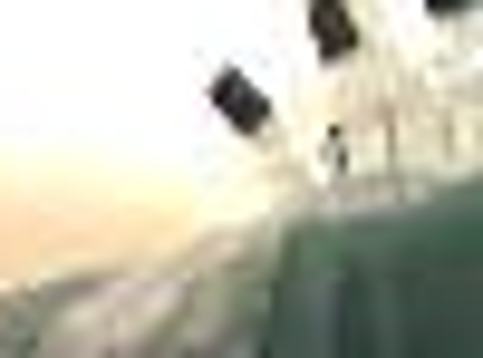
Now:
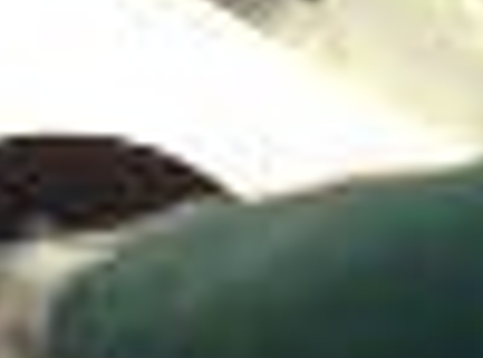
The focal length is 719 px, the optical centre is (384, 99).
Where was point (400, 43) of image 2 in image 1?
out of view
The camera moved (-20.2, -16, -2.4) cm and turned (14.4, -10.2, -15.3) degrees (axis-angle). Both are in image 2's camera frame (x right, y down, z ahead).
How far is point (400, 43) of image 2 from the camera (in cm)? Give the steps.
Same point in image 1: out of view, so can't triangulate
Depth by eye: about 189.9 cm
